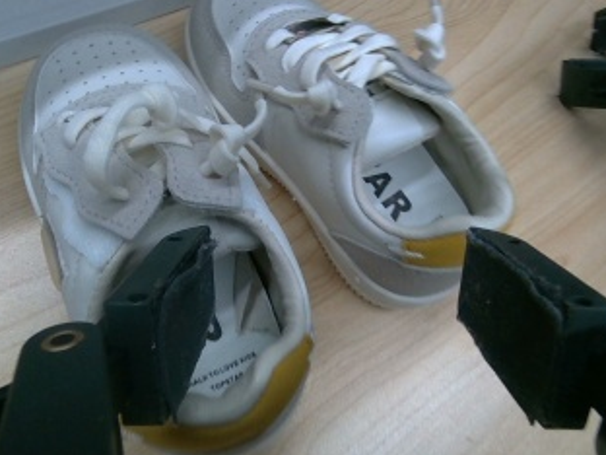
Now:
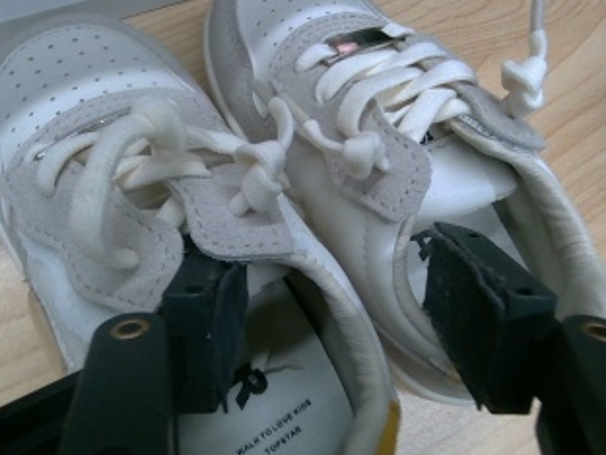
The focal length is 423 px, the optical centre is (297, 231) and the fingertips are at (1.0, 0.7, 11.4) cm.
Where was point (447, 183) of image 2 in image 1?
[387, 127]
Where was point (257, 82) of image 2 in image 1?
[234, 65]
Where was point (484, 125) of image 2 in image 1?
[407, 75]
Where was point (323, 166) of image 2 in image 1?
[293, 115]
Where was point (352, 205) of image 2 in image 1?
[317, 140]
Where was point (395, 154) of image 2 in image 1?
[345, 97]
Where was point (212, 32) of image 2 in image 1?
[193, 33]
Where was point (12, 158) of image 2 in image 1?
[47, 122]
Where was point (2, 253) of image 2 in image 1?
[32, 223]
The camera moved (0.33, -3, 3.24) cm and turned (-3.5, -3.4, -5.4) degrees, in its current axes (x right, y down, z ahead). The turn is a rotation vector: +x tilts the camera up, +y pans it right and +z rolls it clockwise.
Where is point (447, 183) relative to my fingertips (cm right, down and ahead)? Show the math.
Same point in image 1: (387, 127)
Lens distortion: small
Without the rotation = (387, 127) rotated by (3.5, 3.4, 5.4) degrees = (426, 108)
Shift in y = 108 - 183 = -75 px
Pixels from centre = 108 - 231 = -123 px
Depth = (focal length × move down - pixels from centre × move ahead) / shift = (423 × (-3) - (-123) × 3.24) / (-75) = (-1269 - (-398.52)) / (-75) = -870.48 / (-75) = 11.6 cm
Right of the camera = (x - centre x) × depth / focal length = (447 - 297) × 11.6 / 423 = 4.1 cm
Down from the camera = (y - centre y) × depth / focal length = (183 - 231) × 11.6 / 423 = -1.3 cm
From the fingertips = (right, down, depth) - fingertips = (4.1, -1.3, 11.6) - (1.0, 0.7, 11.4) = (3.1, -2.0, 0.2) cm
If I closed now, would that point be between the fingertips? no
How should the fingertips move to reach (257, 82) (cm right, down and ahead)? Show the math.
Same point in image 1: (234, 65)
Lens distortion: small
Without the rotation = (234, 65) rotated by (3.5, 3.4, 5.4) degrees = (276, 31)
Shift in y = 31 - 82 = -51 px
Pixels from centre = 31 - 231 = -200 px
Depth = (focal length × move down - pixels from centre × move ahead) / shift = (423 × (-3) - (-200) × 3.24) / (-51) = (-1269 - (-648)) / (-51) = -621 / (-51) = 12.2 cm
Right of the camera = (x - centre x) × depth / focal length = (257 - 297) × 12.2 / 423 = -1.2 cm
Down from the camera = (y - centre y) × depth / focal length = (82 - 231) × 12.2 / 423 = -4.3 cm
From the fingertips = (right, down, depth) - fingertips = (-1.2, -4.3, 12.2) - (1.0, 0.7, 11.4) = (-2.2, -5.0, 0.8) cm
If I closed now, would that point be between the fingertips? no
